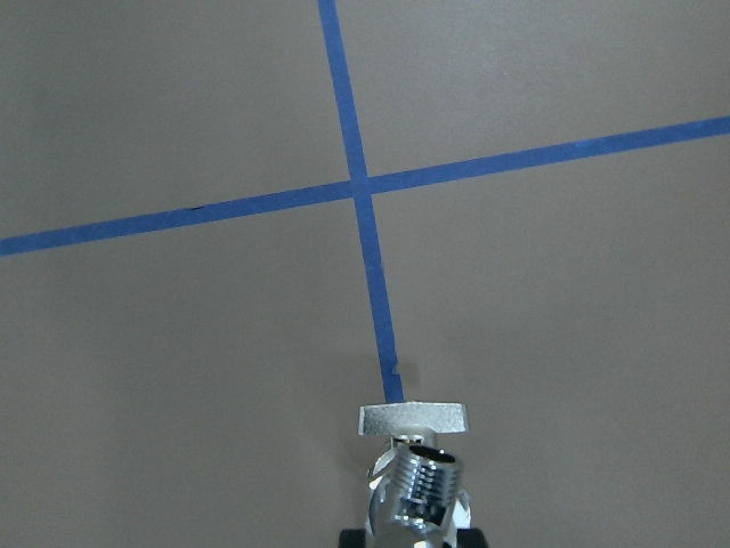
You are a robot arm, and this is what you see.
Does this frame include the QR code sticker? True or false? False.
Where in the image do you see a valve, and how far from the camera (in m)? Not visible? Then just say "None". (420,491), 0.164m
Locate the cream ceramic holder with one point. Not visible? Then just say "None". None
